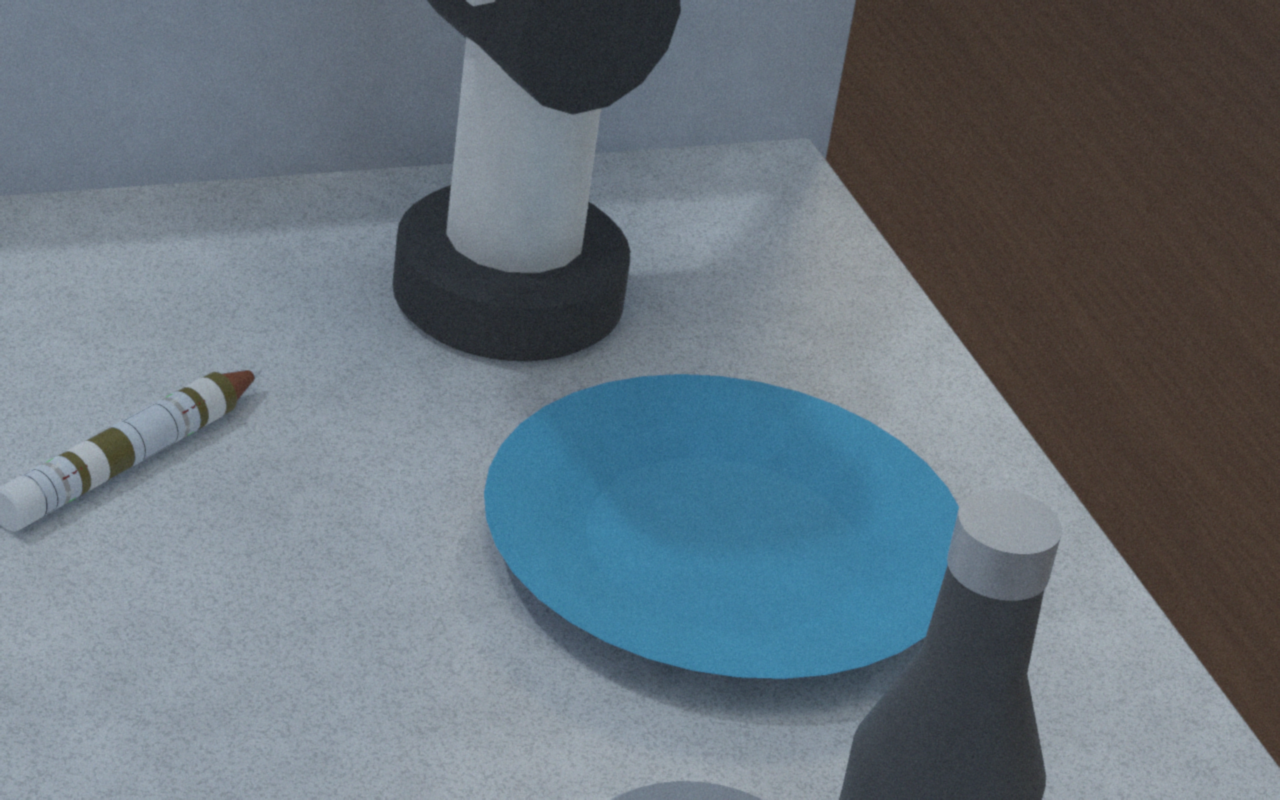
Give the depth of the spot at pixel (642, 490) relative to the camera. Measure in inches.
46.4
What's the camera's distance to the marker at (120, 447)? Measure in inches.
44.8
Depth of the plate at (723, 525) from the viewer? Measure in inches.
45.9
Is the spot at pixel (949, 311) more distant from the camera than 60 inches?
Yep
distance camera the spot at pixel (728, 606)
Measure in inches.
44.2
